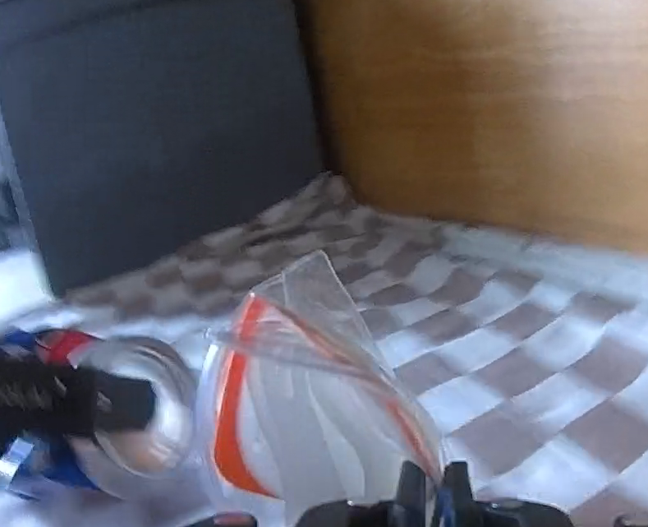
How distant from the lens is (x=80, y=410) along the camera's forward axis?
16.5 centimetres

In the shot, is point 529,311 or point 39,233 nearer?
point 529,311

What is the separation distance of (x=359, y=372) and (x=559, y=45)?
0.300 meters

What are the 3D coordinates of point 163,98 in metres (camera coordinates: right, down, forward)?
(-0.176, -0.177, 0.628)

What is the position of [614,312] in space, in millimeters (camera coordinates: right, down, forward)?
(167, 26, 324)

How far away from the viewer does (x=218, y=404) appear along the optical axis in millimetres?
139

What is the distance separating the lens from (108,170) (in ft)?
2.041

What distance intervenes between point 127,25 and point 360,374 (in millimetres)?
582

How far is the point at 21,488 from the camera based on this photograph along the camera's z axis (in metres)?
0.294

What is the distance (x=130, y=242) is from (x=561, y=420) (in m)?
0.509

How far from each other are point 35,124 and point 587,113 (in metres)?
0.527

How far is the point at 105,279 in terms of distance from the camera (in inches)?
25.17

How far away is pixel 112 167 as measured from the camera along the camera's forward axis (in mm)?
622

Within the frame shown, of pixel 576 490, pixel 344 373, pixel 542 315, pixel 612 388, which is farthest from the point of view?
pixel 542 315

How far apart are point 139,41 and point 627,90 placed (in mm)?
492

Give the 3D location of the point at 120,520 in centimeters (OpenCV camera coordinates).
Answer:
(-10.6, 12.3, 27.4)

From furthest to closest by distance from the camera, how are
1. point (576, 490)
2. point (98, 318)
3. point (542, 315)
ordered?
point (98, 318) > point (542, 315) > point (576, 490)

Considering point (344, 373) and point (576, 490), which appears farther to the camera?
point (576, 490)

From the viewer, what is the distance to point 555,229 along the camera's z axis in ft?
1.326

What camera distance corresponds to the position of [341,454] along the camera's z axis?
13.0 centimetres

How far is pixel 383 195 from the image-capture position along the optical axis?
2.074 ft

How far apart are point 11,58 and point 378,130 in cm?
39.8
